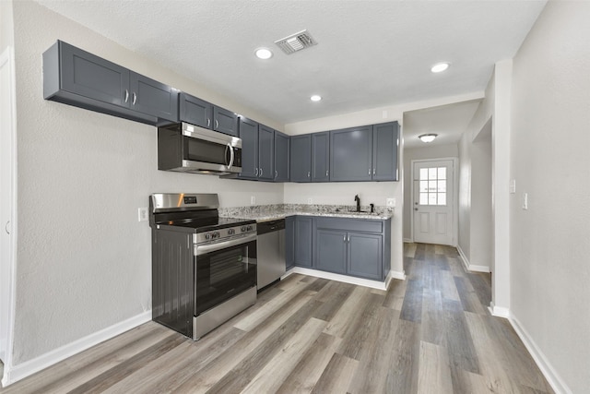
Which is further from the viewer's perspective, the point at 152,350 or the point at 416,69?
the point at 416,69

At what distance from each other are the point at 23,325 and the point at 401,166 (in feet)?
13.5

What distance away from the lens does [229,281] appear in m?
2.38

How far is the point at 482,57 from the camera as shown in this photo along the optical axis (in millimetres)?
2303

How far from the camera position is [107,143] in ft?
6.78

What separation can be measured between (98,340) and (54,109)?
1859 mm

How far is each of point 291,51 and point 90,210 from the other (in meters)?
2.21

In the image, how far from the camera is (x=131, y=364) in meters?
1.76

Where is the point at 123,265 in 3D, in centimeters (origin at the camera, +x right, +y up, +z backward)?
(-156, -62, -216)

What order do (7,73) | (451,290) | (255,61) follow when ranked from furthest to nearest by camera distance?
(451,290), (255,61), (7,73)

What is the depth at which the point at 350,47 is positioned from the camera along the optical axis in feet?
7.02

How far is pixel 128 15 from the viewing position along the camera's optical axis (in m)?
1.78

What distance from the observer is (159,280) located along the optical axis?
7.60 ft

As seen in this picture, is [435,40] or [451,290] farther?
[451,290]

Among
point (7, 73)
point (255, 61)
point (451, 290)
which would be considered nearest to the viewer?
point (7, 73)

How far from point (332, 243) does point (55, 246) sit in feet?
9.45

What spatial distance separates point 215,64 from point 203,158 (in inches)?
37.9

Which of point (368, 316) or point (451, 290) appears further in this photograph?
point (451, 290)

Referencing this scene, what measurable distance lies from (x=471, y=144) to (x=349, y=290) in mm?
3227

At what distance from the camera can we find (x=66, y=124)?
1835 millimetres

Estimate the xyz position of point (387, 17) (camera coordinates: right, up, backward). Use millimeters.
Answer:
(691, 1335, -1779)

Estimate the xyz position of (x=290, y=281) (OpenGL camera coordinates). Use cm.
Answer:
(-6, -122, -343)

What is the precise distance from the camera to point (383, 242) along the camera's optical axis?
3.10 meters
